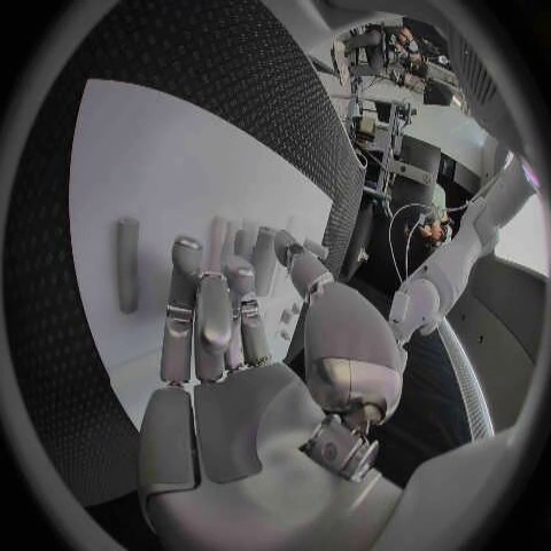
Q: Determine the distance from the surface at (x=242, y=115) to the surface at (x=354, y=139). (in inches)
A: About 53.6 inches
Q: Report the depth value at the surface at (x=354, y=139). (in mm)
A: About 977 millimeters
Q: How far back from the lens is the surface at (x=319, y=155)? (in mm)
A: About 222 millimeters
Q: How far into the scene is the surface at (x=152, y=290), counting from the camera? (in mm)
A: About 102 millimeters
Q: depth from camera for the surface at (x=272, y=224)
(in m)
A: About 0.188 meters
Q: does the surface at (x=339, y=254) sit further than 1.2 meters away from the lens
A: No
